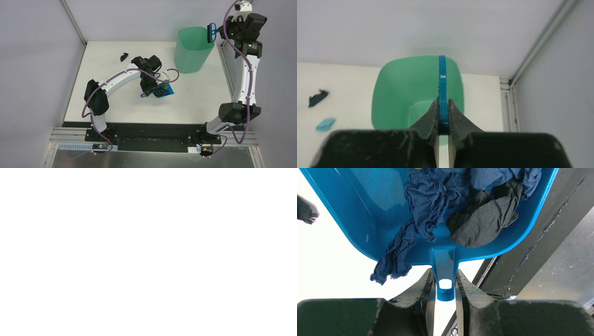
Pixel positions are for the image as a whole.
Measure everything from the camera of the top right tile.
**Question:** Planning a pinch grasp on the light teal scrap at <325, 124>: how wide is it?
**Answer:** 44 millimetres

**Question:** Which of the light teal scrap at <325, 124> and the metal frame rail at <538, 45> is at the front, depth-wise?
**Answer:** The metal frame rail

